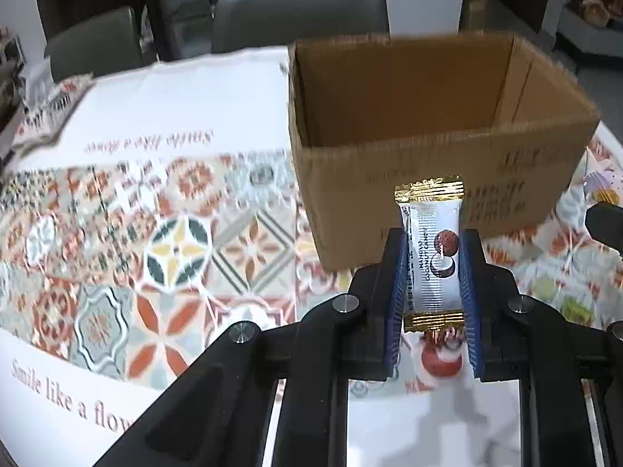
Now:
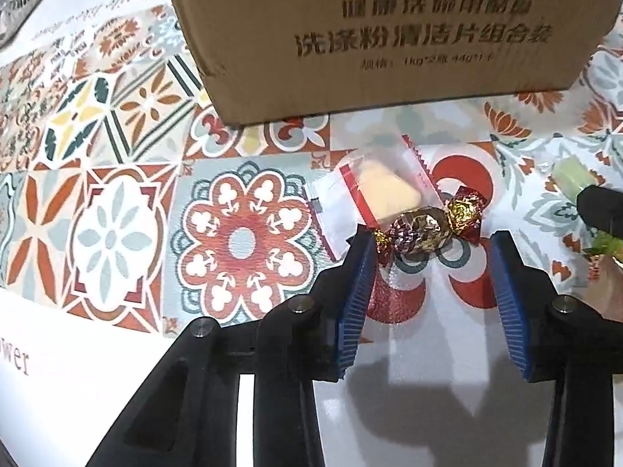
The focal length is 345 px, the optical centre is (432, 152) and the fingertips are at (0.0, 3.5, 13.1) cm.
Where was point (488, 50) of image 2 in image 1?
[487, 221]
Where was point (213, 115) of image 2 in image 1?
[312, 263]
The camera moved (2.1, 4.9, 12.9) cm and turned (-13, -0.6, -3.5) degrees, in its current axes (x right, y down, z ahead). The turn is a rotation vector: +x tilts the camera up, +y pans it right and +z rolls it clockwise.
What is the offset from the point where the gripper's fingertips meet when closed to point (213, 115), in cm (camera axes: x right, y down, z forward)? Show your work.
Match in image 1: (312, 263)
Lens distortion: too large to triangulate
Depth ≈ 17.8 cm
Right of the camera ≈ -13.3 cm
Down from the camera ≈ -2.3 cm
Offset = (right, down, depth) − fingertips = (-13.3, -2.3, 17.8) − (0.0, 3.5, 13.1) = (-13.3, -5.8, 4.7) cm
Between the fingers? no
